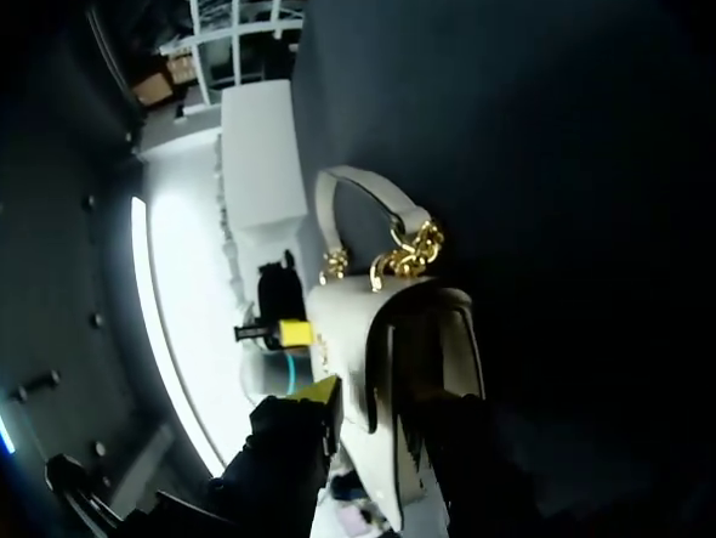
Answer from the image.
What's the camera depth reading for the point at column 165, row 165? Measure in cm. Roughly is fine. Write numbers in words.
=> two hundred twenty-five centimetres
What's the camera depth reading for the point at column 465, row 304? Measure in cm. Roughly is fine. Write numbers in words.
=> ten centimetres
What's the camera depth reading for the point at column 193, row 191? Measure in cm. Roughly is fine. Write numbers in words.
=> two hundred thirty-one centimetres
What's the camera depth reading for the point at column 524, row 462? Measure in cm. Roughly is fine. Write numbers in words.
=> seven centimetres
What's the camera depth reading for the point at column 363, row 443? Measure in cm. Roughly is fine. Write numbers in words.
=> thirteen centimetres
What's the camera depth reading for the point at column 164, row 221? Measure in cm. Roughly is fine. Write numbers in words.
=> two hundred twenty-one centimetres
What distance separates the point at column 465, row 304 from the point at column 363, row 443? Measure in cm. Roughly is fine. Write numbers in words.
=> ten centimetres
